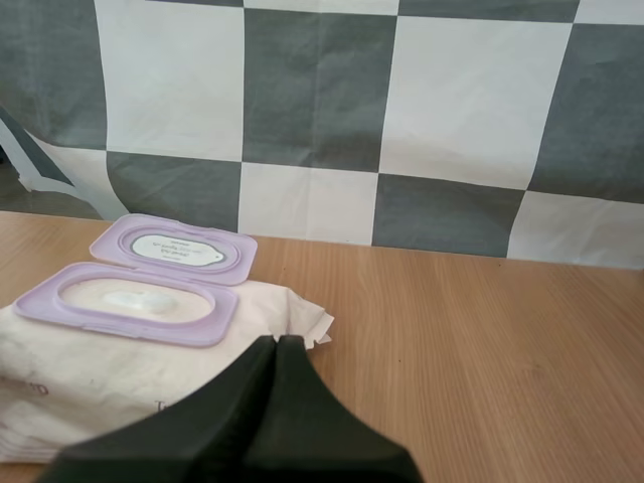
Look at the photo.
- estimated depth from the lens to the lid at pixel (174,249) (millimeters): 294
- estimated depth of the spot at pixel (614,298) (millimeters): 391
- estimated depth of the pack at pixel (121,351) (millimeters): 195
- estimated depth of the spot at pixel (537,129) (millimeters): 384
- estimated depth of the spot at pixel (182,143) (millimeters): 442
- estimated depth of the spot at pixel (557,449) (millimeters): 245
